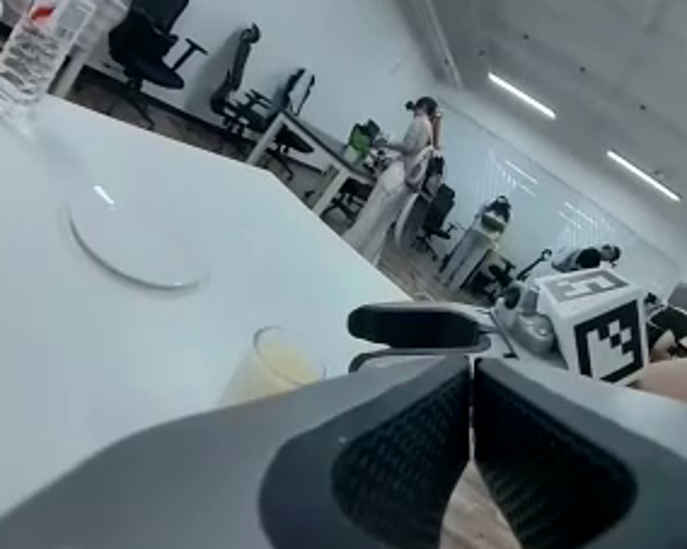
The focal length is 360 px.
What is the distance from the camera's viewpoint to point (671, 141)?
3.324 meters

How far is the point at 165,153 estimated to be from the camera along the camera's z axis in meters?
0.605

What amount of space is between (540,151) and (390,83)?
2.488m

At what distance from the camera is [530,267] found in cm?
472.2

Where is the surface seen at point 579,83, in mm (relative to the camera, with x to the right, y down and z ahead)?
(3210, -2662, 3916)

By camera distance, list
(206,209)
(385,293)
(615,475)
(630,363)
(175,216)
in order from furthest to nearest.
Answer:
(385,293)
(206,209)
(175,216)
(630,363)
(615,475)

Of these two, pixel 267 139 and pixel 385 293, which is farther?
pixel 267 139

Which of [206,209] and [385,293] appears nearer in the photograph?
[206,209]

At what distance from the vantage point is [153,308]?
335 millimetres

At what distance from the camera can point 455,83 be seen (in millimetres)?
4962

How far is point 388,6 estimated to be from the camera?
146.95 inches

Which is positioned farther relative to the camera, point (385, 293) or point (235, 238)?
point (385, 293)

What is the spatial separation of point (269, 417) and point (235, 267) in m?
0.417

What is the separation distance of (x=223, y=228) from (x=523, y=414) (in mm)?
516

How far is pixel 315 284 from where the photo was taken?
0.576 meters

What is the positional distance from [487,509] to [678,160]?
528.5 cm

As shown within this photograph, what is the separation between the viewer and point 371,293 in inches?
26.53

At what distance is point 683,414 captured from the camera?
53mm

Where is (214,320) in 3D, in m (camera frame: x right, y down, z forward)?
(-0.124, 0.046, 0.374)

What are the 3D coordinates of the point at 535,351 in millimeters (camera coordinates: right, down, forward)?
(117, 54, 212)

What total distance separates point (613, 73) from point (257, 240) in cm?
481.0

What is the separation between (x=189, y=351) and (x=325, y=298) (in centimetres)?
25.4

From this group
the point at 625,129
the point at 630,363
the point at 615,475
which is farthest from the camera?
the point at 625,129
